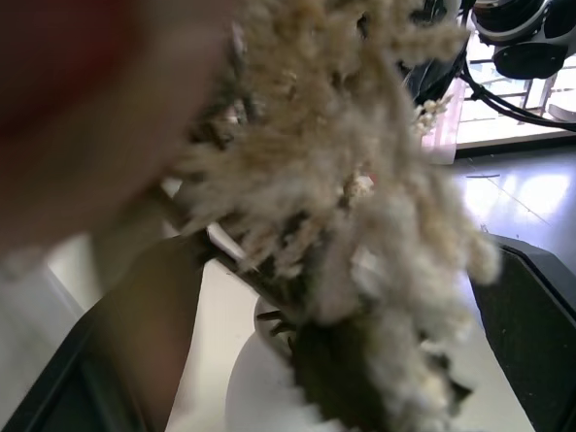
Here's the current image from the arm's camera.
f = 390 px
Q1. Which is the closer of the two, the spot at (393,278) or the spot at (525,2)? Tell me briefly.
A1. Going with the spot at (393,278).

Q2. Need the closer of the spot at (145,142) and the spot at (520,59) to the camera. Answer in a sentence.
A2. It looks like the spot at (145,142) is nearer.

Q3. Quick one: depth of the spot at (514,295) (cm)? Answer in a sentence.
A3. The camera is 7.6 centimetres from the spot at (514,295).

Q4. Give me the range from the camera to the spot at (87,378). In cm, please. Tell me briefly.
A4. Roughly 6.4 centimetres from the viewpoint.

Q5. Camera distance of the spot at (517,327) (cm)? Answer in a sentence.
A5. That's 7.6 centimetres.

